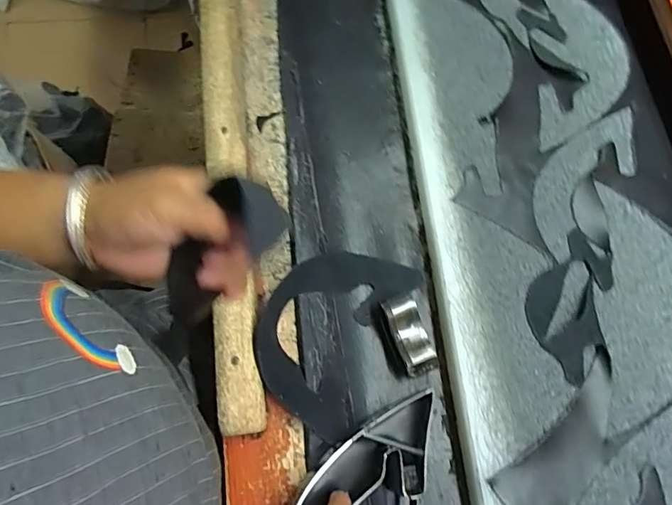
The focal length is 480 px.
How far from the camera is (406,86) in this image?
55.6cm

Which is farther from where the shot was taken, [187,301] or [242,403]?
[242,403]

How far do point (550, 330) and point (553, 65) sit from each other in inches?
12.54

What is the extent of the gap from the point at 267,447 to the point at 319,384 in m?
0.07

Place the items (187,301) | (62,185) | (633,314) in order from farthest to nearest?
(633,314)
(187,301)
(62,185)

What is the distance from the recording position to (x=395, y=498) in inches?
17.47

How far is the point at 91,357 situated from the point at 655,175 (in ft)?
1.87

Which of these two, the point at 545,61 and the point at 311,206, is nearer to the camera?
the point at 311,206

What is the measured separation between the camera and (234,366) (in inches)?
16.45

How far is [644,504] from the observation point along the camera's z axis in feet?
1.38

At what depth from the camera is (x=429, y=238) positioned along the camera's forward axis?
1.646 feet

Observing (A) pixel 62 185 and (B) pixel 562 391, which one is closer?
(A) pixel 62 185

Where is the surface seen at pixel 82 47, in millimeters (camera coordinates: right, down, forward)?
(-999, -806, 1876)

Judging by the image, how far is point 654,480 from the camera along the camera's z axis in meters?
0.43

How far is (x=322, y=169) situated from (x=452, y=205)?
0.15 meters

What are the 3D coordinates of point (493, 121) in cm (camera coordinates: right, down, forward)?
(17.6, -14.6, 53.3)

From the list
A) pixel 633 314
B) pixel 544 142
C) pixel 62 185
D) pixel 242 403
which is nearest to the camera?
pixel 62 185

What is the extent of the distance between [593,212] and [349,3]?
400mm

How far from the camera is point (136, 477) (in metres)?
0.22

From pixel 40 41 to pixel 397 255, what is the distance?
1880 millimetres

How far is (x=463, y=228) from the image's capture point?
0.49 m

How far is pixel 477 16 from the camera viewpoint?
0.58m

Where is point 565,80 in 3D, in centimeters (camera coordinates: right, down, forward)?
(26.9, -20.1, 55.9)
